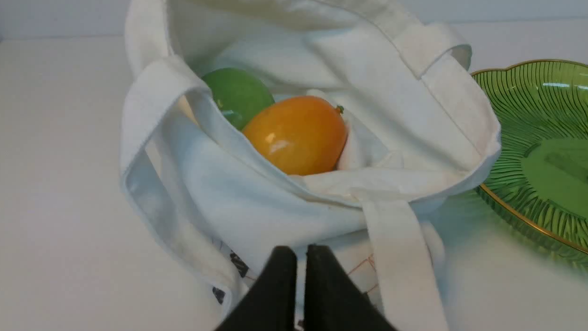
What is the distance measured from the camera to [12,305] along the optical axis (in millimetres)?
249

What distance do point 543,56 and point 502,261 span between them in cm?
32.4

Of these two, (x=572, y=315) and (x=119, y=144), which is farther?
(x=119, y=144)

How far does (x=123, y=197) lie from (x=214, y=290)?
11.4cm

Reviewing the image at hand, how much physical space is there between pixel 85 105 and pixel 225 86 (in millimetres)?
184

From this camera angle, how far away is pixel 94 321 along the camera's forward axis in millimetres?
242

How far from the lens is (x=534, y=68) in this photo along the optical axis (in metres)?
0.399

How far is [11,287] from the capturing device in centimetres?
25.7

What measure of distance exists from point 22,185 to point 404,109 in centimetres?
28.7

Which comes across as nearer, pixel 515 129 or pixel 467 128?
pixel 467 128

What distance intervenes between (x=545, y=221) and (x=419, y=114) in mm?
124

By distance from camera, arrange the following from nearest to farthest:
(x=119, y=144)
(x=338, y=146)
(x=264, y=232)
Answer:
(x=264, y=232) < (x=338, y=146) < (x=119, y=144)

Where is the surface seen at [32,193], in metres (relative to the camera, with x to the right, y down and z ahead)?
(-0.195, 0.021, 0.318)

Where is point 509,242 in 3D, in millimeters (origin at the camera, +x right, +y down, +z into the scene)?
(147, 53, 291)

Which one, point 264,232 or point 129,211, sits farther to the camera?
point 129,211

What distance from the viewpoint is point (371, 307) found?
0.084 m

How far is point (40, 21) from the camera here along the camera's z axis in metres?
0.497

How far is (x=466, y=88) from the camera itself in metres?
0.257

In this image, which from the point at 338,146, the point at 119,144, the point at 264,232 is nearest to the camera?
the point at 264,232

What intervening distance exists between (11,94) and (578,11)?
676 millimetres

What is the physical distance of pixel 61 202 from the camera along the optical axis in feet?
1.021

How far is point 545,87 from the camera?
0.398 meters

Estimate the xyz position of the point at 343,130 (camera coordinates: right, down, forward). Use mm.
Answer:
(32, -23, 276)
